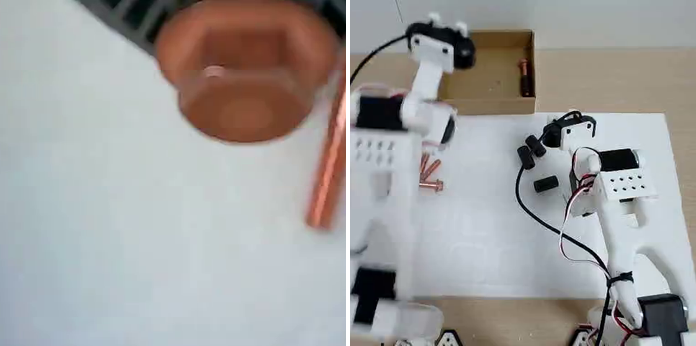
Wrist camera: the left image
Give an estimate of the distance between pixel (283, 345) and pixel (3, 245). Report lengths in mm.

Approx. 204 mm.

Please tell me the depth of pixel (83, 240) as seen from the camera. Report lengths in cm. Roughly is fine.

Approx. 28 cm.

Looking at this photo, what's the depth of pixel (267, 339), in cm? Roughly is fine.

Approx. 29 cm.

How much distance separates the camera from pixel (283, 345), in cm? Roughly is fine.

Approx. 29 cm.

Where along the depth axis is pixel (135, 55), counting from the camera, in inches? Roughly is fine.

Approx. 10 in.

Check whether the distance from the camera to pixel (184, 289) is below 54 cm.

Yes.

